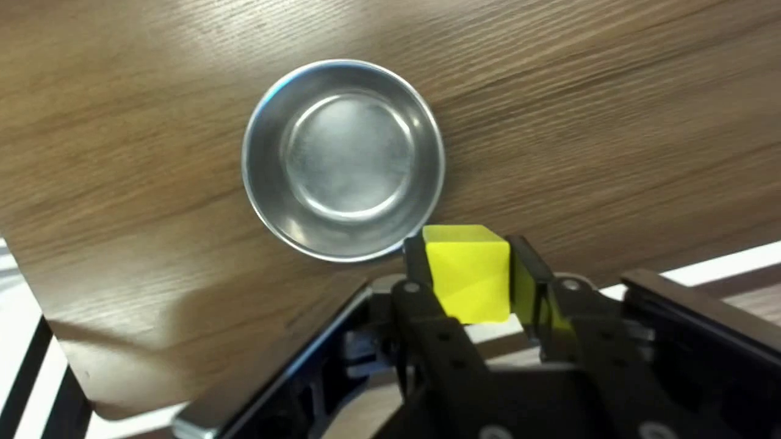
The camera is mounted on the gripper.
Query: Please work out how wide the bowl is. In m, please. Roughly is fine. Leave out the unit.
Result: 0.13
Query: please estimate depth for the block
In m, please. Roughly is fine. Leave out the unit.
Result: 0.16
